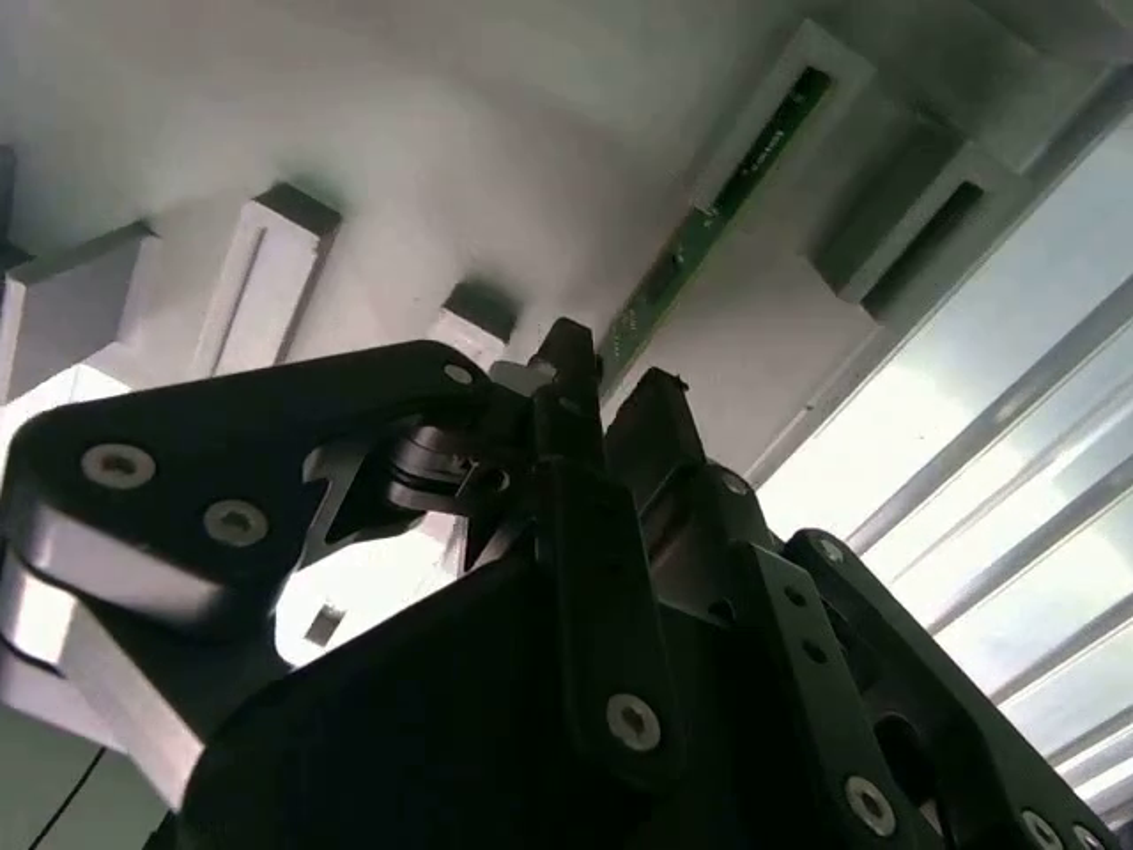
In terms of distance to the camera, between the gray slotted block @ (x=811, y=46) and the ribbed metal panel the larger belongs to the ribbed metal panel.
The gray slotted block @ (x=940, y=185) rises 0.022m from the table.
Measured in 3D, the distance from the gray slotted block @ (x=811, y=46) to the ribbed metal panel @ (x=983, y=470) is 0.126m.
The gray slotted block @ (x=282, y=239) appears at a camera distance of 0.155m.
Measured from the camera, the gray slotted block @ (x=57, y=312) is 0.150m away.
